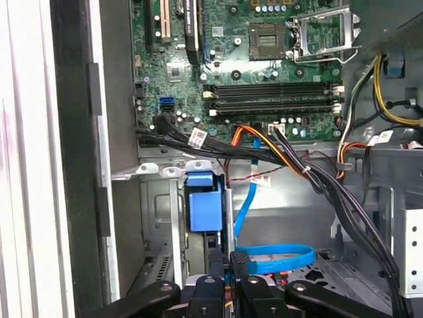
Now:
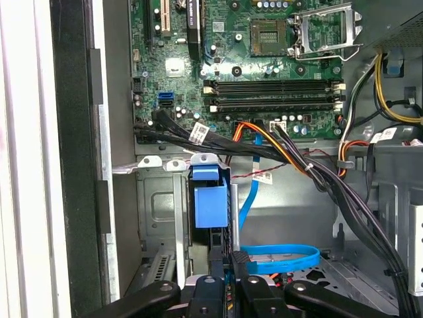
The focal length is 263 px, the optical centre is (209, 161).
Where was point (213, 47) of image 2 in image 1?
[212, 52]
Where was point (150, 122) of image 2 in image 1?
[152, 127]
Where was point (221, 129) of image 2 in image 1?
[221, 132]
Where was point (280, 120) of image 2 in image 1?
[279, 122]
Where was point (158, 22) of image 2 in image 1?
[158, 28]
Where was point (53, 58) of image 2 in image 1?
[54, 73]
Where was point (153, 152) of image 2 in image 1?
[155, 155]
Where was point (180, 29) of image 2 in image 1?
[180, 34]
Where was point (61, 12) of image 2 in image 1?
[61, 29]
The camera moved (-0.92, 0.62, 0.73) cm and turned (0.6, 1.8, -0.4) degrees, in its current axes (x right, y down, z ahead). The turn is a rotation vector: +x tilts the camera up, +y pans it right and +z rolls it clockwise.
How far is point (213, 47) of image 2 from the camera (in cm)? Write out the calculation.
In image 1: (212, 52)
Lens distortion: small
Corrected for the turn = (212, 52) rotated by (-0.6, -1.8, 0.4) degrees = (204, 55)
Disparity in x = 204 - 213 = -9 px, too small to triangulate
Depth: about 29.4 cm
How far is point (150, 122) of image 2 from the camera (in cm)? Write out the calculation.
In image 1: (152, 127)
Lens distortion: small
Corrected for the turn = (152, 127) rotated by (-0.6, -1.8, 0.4) degrees = (144, 129)
Disparity in y = 129 - 122 = 7 px, too small to triangulate
Depth: about 29.4 cm
